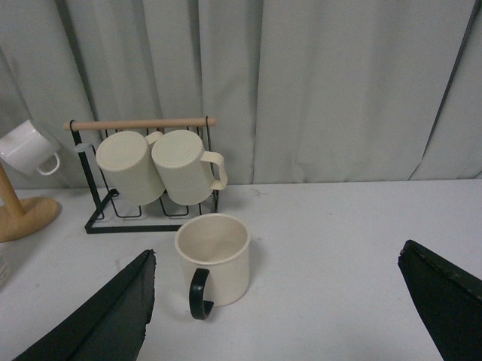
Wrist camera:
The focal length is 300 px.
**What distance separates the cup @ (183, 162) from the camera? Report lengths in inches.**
Close to 16.4 inches.

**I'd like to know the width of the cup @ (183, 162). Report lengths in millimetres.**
Best guess: 89 millimetres.

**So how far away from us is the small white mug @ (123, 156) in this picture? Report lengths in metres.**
Estimated at 0.422 metres.

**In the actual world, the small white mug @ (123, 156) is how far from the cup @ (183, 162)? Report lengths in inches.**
Just about 3.4 inches.

